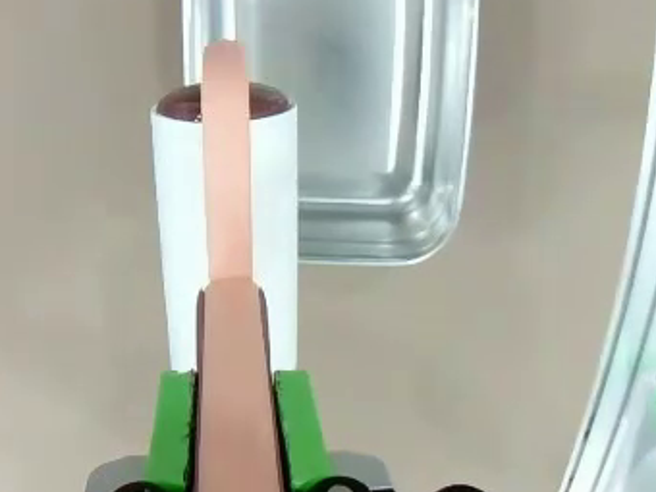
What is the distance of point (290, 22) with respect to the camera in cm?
34.4

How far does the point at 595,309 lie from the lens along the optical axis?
1.349 ft

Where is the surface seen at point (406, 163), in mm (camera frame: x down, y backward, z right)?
(-44, -372, 42)

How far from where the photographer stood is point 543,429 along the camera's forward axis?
0.45 metres

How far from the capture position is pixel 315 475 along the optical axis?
11.4 cm

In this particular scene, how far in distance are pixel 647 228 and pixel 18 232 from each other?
0.48m

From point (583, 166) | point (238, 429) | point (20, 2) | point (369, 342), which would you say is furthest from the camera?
point (369, 342)

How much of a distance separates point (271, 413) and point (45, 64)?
293 mm

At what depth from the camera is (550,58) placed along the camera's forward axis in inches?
13.90

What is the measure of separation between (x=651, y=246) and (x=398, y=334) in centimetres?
27.6

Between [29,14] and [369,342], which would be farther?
[369,342]

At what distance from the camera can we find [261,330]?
0.15 meters

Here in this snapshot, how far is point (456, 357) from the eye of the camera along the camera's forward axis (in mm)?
423

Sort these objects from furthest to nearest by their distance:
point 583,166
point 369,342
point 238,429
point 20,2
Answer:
1. point 369,342
2. point 583,166
3. point 20,2
4. point 238,429

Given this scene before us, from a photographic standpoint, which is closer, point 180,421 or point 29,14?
point 180,421

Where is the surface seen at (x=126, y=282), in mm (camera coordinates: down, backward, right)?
(22, -400, -118)

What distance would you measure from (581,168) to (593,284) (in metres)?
0.07

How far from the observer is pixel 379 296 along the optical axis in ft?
1.33

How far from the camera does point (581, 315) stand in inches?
16.24

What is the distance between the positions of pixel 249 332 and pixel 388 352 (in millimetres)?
284

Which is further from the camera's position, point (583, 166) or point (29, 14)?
point (583, 166)

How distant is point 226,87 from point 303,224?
0.20m

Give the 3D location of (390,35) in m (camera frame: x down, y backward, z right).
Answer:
(-0.107, -0.348, 0.034)
